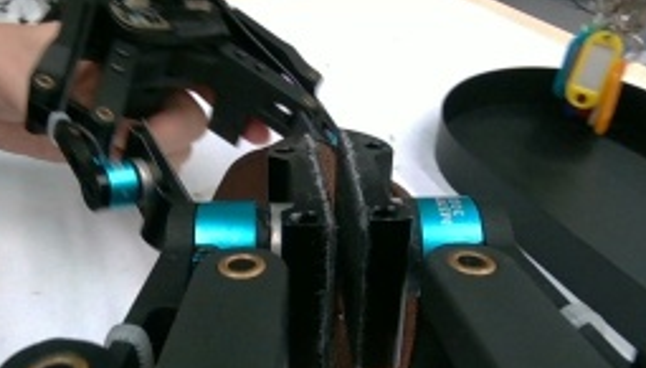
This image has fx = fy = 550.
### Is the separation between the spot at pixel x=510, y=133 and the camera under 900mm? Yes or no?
Yes.

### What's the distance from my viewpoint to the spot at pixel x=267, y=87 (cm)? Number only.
22.6

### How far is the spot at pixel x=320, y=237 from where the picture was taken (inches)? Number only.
3.4

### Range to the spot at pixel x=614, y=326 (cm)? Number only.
25.2

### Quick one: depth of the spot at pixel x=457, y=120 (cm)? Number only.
39.3

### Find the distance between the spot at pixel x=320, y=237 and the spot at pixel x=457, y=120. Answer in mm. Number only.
325

